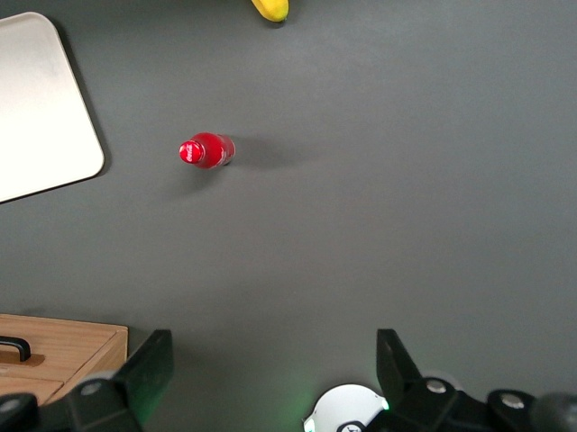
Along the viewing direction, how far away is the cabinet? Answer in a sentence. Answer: The picture puts the cabinet at a depth of 0.575 m.
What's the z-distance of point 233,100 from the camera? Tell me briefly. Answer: The depth at point 233,100 is 0.594 m.
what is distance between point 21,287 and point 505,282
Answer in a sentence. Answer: The segment joining point 21,287 and point 505,282 has a length of 0.922 m.
